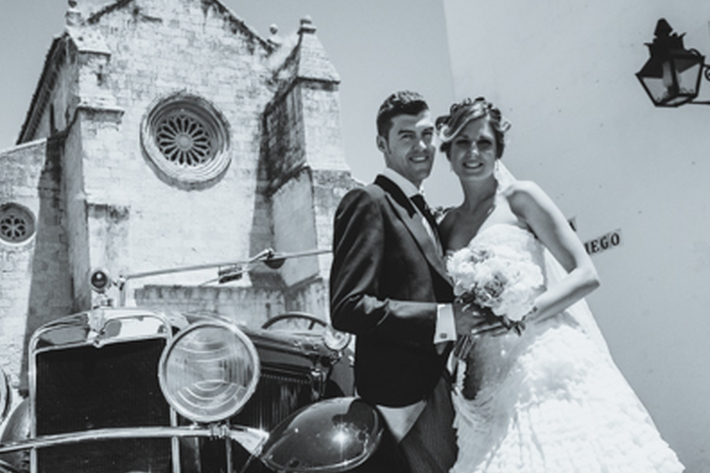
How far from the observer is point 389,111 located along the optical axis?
2.83 m

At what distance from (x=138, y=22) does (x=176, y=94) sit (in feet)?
6.54

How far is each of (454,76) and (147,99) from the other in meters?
12.7

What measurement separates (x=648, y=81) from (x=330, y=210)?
12.9 m

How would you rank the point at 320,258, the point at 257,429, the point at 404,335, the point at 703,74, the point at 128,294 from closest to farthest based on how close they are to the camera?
the point at 404,335
the point at 257,429
the point at 128,294
the point at 703,74
the point at 320,258

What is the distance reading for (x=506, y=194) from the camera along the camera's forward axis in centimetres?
273

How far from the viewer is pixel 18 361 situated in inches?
770

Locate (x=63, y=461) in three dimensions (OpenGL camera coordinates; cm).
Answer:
(-104, -80, -301)

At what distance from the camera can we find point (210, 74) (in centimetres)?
2271

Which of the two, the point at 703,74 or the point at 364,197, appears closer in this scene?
the point at 364,197

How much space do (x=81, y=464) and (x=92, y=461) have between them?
4cm

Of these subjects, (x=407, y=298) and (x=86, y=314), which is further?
(x=86, y=314)

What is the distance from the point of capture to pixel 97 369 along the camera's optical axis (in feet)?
10.4

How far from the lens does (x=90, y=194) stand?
19.2 meters

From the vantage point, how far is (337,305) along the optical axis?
257 centimetres

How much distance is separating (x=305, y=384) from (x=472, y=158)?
5.27 feet

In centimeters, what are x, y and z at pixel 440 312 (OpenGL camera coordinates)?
(23, -22, -247)

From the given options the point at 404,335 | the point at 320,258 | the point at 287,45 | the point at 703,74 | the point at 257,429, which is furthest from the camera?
the point at 287,45

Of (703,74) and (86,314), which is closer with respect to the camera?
(86,314)

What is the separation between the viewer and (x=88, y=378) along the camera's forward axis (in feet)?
10.4

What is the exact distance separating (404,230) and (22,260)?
1926cm

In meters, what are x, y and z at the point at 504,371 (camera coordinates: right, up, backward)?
(0.43, -0.39, -2.56)

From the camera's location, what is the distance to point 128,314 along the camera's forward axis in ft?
10.9
